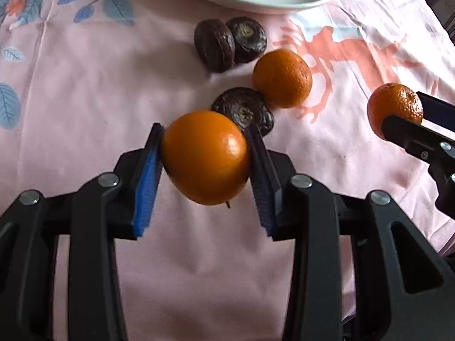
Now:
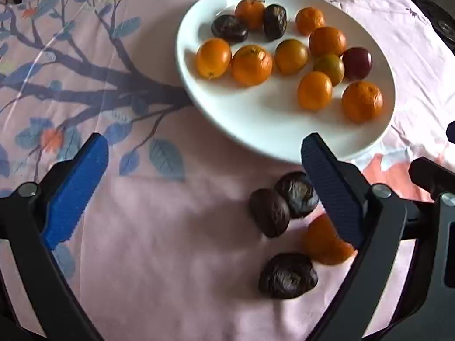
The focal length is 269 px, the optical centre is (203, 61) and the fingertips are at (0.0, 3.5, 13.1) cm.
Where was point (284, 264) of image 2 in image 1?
[233, 95]
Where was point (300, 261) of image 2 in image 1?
[251, 95]
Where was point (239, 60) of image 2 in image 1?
out of view
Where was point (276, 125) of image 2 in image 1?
out of view
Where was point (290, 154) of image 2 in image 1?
out of view
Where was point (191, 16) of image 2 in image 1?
out of view
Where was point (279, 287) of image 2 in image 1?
[229, 118]
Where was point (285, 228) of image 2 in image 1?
[232, 63]
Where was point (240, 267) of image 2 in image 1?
[186, 105]
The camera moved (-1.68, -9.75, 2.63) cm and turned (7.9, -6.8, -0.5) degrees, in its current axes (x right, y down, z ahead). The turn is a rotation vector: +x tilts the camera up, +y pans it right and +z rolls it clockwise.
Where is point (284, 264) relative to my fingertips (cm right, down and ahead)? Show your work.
In image 1: (233, 95)
Lens distortion: too large to triangulate
Estimated depth: about 14.5 cm
Right of the camera: about 5.7 cm
Down from the camera: about 14.5 cm
Offset = (right, down, depth) - fingertips = (5.7, 14.5, 14.5) - (0.0, 3.5, 13.1) = (5.7, 11.0, 1.4) cm
Between the fingers? no
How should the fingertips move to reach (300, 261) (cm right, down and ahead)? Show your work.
In image 1: (251, 95)
Lens distortion: too large to triangulate
Estimated depth: about 14.6 cm
Right of the camera: about 7.1 cm
Down from the camera: about 14.6 cm
Offset = (right, down, depth) - fingertips = (7.1, 14.6, 14.6) - (0.0, 3.5, 13.1) = (7.1, 11.1, 1.5) cm
Between the fingers? no
